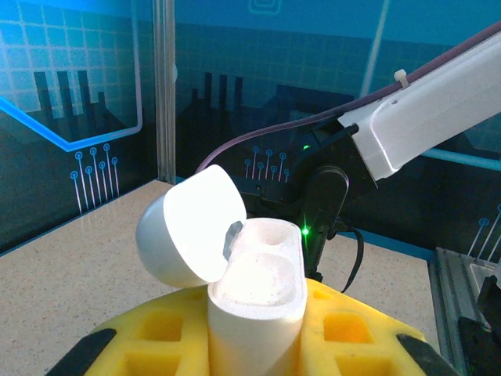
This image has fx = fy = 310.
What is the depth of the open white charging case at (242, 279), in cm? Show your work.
Real size ≈ 4.8 cm
Edges: (180, 183), (294, 360)
Size in pixels = sqrt((294 - 180)^2 + (360 - 183)^2) = 211 px
Distance from the camera = focal length * real size / size in pixels = 310 * 4.8 / 211 = 7.1 cm
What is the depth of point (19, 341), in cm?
38.8
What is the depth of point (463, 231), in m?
0.633
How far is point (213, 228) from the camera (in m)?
0.078
